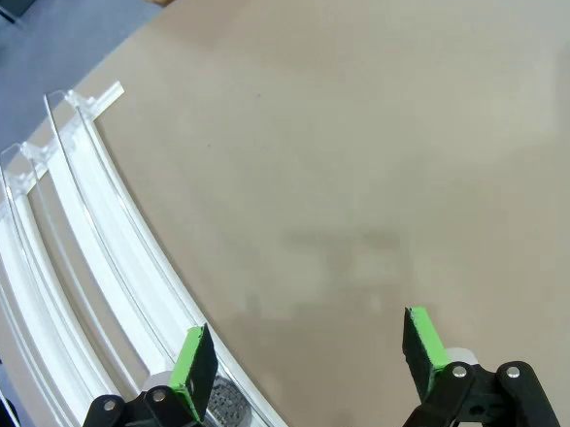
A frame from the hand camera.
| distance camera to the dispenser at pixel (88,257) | 27.5 centimetres. |
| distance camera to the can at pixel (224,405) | 20.0 centimetres. |
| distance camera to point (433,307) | 22.7 centimetres. |
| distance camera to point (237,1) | 29.6 centimetres. |
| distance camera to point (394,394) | 22.1 centimetres. |
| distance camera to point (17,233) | 29.8 centimetres. |
